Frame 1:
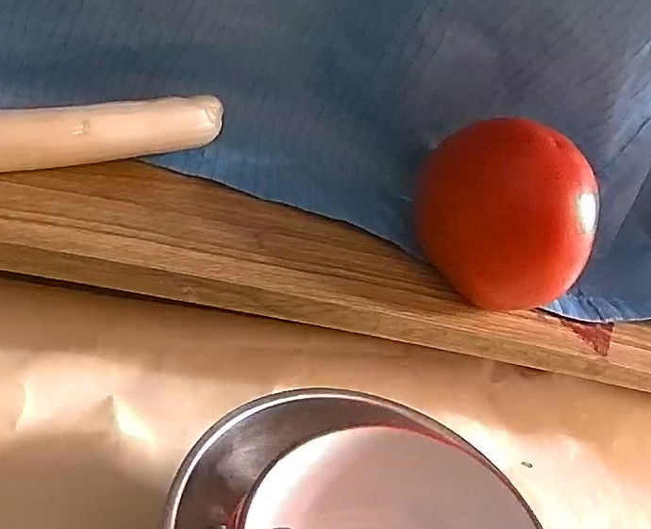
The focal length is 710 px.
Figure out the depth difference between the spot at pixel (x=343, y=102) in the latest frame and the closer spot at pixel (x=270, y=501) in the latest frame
114 millimetres.
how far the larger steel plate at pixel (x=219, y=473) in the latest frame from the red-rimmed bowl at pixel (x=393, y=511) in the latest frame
48 millimetres.
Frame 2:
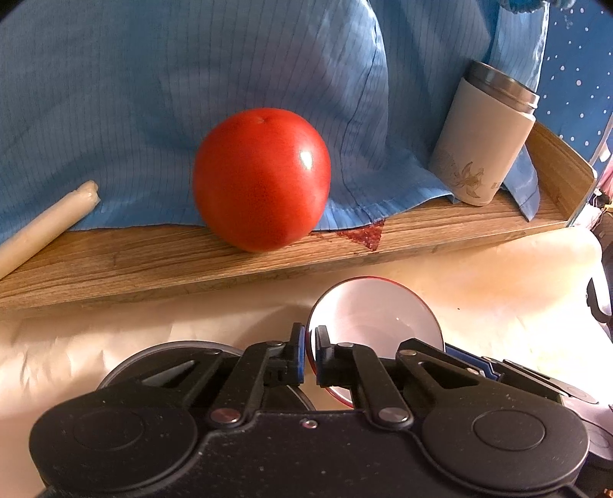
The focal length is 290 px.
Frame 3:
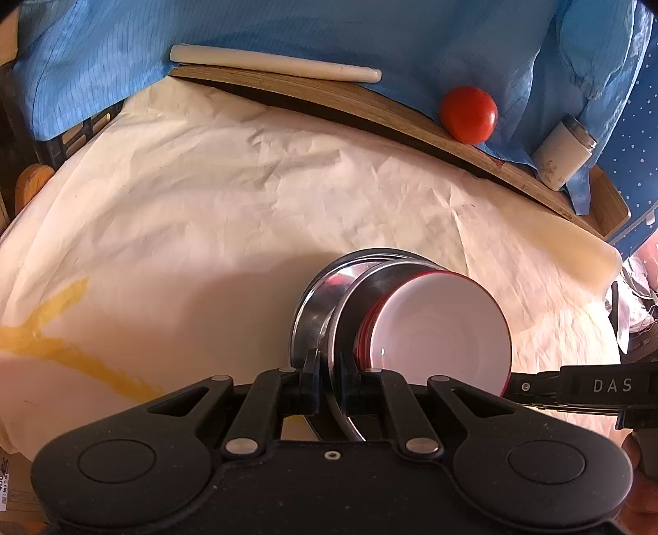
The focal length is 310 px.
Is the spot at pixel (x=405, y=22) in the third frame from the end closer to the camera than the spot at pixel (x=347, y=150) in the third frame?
Yes.
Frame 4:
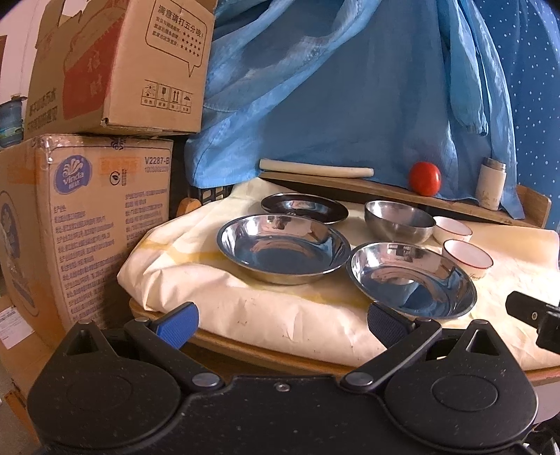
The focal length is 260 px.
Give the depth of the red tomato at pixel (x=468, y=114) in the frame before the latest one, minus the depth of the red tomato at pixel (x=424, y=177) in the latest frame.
-168 millimetres.
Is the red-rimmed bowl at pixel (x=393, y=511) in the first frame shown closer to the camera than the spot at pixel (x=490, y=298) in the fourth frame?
Yes.
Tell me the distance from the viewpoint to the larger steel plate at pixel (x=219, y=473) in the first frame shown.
178 millimetres.
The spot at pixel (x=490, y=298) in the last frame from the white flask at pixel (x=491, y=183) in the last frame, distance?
279 millimetres.
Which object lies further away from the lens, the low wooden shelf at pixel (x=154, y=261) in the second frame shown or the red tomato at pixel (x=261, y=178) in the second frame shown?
The low wooden shelf.
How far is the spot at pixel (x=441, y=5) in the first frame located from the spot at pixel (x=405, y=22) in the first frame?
16 millimetres.
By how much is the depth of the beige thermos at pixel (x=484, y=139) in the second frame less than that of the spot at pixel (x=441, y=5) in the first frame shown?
79 millimetres.
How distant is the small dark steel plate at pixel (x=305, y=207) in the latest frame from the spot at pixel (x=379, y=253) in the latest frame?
208 millimetres.
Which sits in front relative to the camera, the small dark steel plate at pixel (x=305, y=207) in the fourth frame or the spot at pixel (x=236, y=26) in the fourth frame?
The spot at pixel (x=236, y=26) in the fourth frame.
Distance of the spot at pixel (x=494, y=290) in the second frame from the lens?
228 millimetres.
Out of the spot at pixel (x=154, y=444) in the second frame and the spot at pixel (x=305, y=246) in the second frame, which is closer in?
The spot at pixel (x=154, y=444) in the second frame.
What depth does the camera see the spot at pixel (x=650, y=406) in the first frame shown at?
333 millimetres.
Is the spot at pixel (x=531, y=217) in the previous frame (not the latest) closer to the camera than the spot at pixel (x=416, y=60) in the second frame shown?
No.
